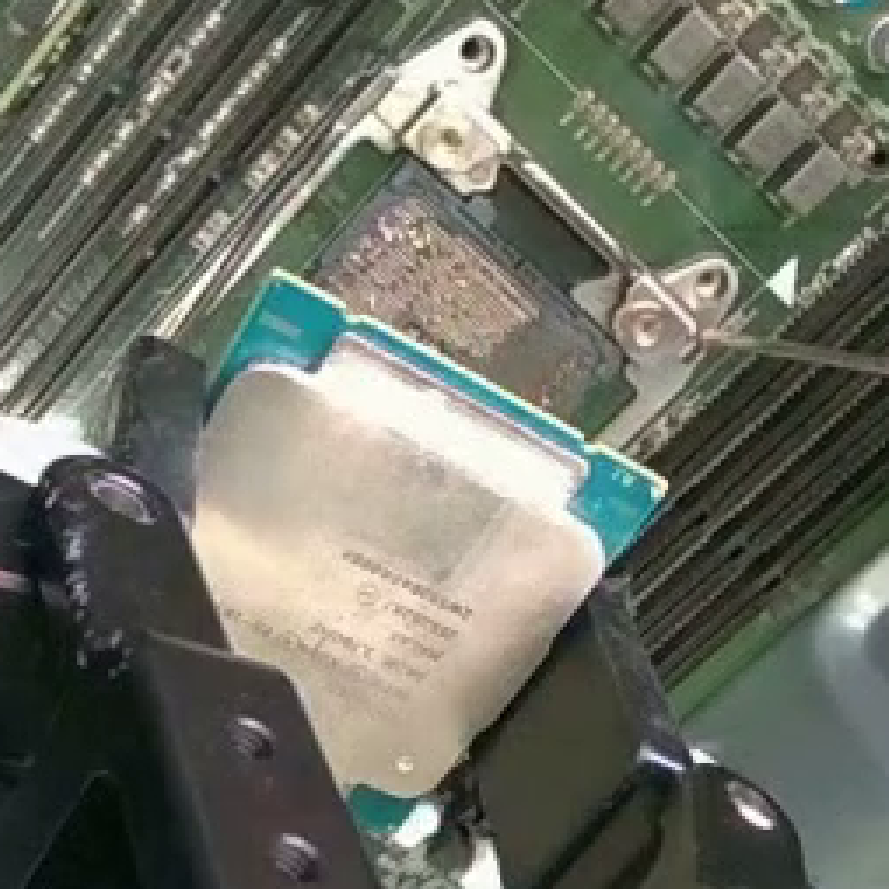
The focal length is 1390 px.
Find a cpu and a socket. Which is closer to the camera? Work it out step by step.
Cpu: at (400, 561), depth ≈ 13.7 cm
Socket: at (474, 225), depth ≈ 22.7 cm
Compare the depths: 13.7 < 22.7
Closer to the camera: cpu
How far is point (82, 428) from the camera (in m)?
0.245
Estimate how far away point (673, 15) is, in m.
0.215
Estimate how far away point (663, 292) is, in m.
0.233
